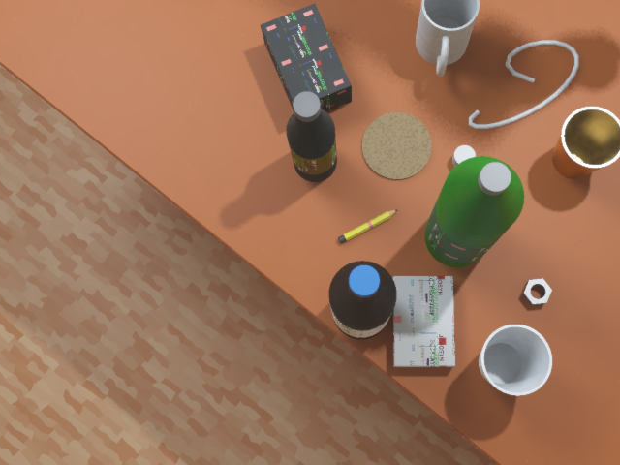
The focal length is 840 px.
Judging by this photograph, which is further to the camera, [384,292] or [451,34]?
[451,34]

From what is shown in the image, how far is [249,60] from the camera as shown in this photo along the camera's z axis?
47.13 inches

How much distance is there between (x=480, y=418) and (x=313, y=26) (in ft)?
1.844

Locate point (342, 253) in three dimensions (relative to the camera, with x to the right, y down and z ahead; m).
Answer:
(0.044, 0.028, 1.138)

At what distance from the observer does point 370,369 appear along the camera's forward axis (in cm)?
172.1

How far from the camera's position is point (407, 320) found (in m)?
1.090

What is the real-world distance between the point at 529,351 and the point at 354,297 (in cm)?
30.6

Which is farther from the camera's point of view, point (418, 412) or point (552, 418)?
point (418, 412)

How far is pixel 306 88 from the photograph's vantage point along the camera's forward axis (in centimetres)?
111.8

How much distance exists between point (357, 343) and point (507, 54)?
0.456m

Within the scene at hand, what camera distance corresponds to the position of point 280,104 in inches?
46.56

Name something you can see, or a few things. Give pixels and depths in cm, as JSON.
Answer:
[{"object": "cup", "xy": [515, 359], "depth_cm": 109.6}, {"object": "box", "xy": [423, 322], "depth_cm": 108.9}]

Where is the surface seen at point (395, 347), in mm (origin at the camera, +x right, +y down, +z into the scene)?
(110, 148, 1084)

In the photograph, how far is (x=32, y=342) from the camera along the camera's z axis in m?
1.765

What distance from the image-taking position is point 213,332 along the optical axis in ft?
5.744

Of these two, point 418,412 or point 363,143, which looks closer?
point 363,143

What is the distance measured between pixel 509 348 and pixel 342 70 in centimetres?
42.7

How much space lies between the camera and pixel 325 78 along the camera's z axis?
112.0 cm
